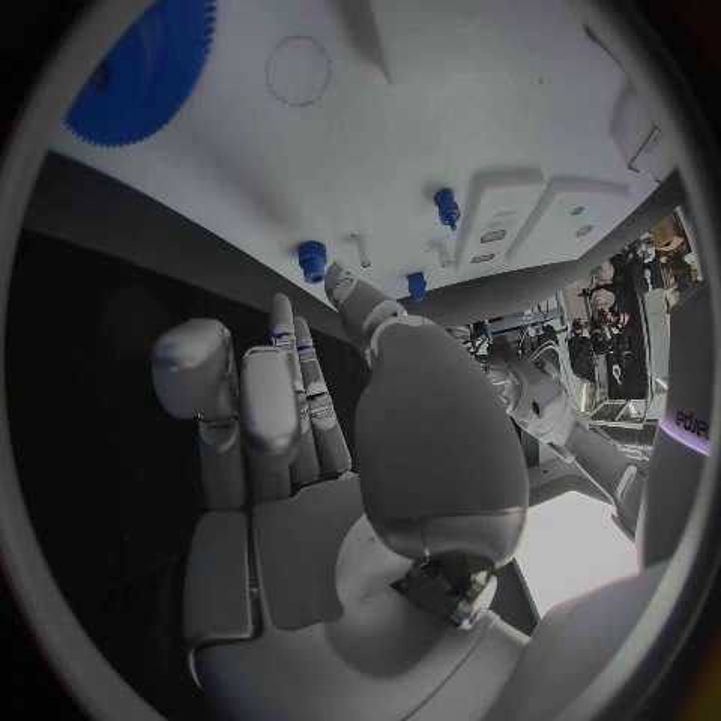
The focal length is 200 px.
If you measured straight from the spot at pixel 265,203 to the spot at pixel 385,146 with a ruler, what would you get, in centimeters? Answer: 6.9
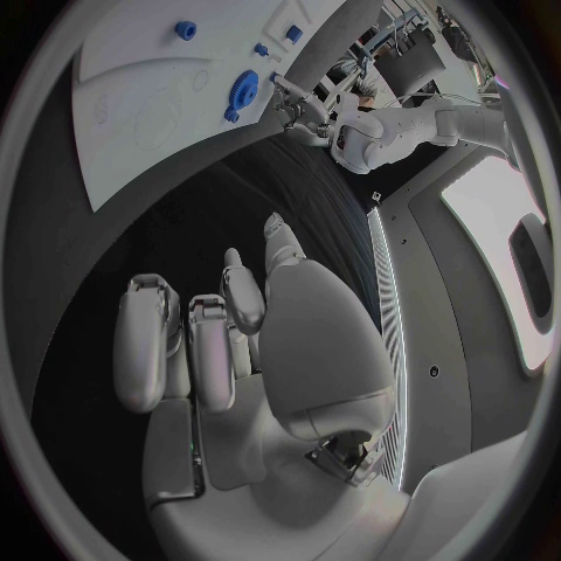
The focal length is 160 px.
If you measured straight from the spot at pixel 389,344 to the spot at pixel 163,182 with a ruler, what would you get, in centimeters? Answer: 177.7
